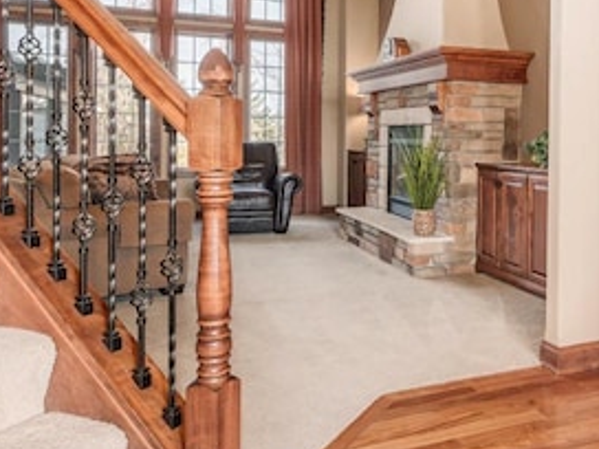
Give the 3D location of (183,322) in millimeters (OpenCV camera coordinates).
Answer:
(-589, 518, 3848)

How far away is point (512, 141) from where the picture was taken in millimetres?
5094

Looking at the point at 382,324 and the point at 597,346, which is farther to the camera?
the point at 382,324

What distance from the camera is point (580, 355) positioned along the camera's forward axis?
281 cm

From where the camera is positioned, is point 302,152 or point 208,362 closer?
point 208,362

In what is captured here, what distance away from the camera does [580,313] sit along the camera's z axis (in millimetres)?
2822

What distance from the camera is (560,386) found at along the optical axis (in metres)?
2.68

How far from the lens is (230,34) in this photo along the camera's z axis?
7.93 meters

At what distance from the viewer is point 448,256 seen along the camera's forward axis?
4.86 m

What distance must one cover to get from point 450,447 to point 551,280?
0.98 meters

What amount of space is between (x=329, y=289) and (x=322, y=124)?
4056 mm

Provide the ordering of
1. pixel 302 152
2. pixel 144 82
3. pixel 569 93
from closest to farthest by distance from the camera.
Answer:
pixel 144 82
pixel 569 93
pixel 302 152

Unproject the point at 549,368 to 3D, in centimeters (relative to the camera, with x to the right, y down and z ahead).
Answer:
(116, 67, 286)

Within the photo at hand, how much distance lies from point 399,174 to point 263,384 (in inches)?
138

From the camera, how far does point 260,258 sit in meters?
5.63

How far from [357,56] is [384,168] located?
2.13 meters

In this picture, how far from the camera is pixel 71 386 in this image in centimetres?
182

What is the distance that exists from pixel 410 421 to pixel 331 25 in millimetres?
6538

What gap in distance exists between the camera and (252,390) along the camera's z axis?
290cm

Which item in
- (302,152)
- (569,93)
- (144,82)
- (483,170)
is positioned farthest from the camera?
(302,152)

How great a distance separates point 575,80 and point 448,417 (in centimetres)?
157

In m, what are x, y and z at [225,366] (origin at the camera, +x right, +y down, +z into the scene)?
(-0.16, 0.34, 1.69)

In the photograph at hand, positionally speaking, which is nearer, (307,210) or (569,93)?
(569,93)
